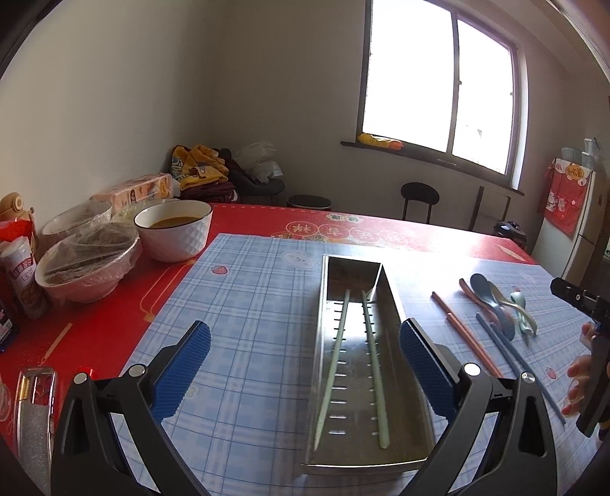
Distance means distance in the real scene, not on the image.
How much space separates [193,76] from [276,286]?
1141mm

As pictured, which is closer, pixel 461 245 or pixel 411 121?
pixel 461 245

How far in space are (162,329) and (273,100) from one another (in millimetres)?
1270

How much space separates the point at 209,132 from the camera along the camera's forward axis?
1153 millimetres

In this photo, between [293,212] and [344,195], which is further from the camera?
[344,195]

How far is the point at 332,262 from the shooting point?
13.47 inches

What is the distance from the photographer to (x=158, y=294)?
11.10 inches

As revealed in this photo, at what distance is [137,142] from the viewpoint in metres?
0.596

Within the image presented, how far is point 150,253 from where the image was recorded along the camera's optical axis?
1.106 feet

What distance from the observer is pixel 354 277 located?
1.136 feet

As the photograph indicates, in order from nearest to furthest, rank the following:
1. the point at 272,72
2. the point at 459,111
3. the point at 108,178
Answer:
the point at 108,178 < the point at 272,72 < the point at 459,111

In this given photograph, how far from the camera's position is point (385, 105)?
1.192 meters

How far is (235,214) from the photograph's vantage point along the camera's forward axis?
22.62 inches

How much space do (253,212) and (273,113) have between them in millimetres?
850

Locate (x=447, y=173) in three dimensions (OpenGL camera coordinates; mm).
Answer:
(920, 512, -1232)

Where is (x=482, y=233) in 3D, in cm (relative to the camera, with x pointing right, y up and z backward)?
(134.8, 15.4, -138.9)
